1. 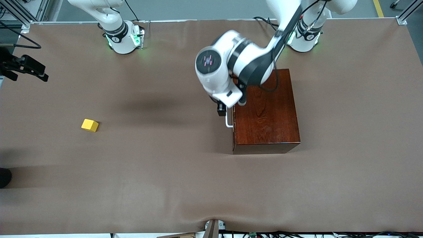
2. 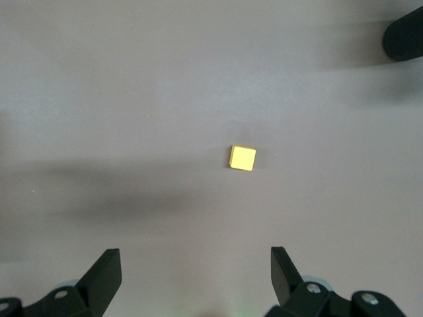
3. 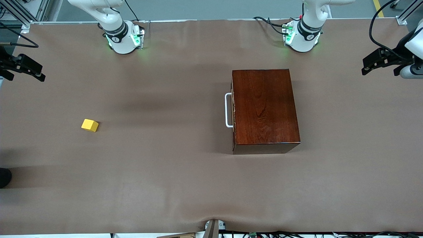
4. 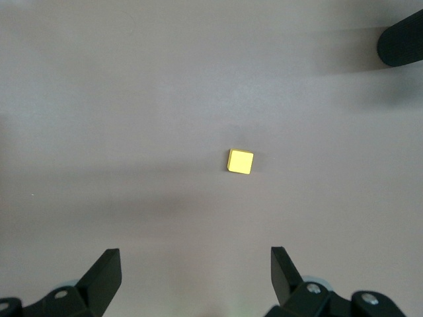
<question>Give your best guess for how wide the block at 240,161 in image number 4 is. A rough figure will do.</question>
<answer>around 2 inches</answer>
